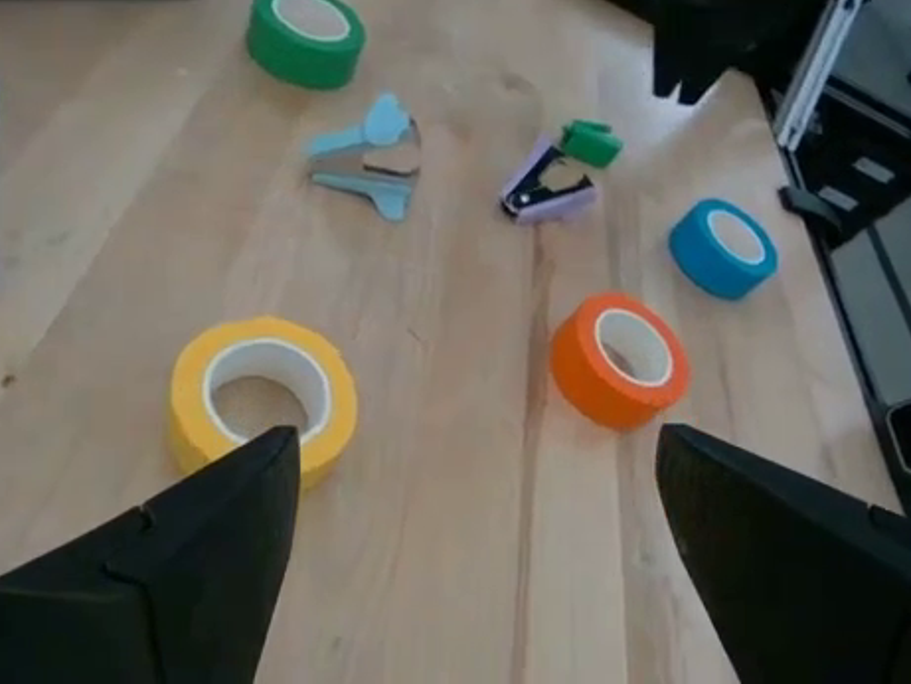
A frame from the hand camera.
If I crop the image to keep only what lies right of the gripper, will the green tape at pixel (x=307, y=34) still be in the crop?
no
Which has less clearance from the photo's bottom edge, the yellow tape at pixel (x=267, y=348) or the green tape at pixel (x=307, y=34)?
the yellow tape
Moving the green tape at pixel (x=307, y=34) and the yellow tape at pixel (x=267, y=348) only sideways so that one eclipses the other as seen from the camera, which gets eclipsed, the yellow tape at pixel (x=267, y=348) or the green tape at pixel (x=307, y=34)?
the green tape
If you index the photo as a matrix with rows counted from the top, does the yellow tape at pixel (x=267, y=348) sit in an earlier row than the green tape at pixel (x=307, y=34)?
no
